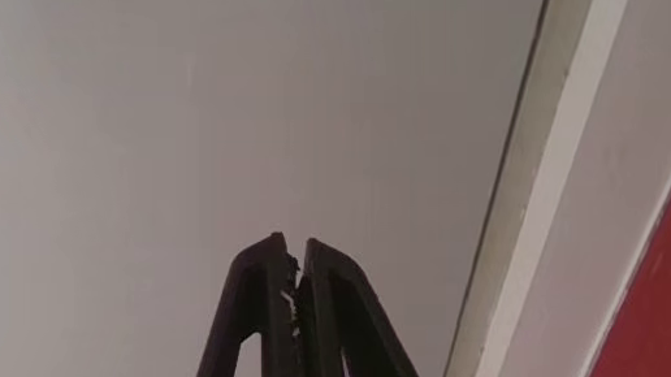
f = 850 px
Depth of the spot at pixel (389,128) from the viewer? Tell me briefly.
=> Close to 659 mm.
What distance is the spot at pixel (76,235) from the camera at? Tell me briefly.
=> About 687 mm.
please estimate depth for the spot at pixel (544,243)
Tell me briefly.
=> 708 mm.
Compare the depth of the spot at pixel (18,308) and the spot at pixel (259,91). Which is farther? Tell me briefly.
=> The spot at pixel (18,308), I'd say.
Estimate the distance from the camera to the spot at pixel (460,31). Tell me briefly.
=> Roughly 617 mm.
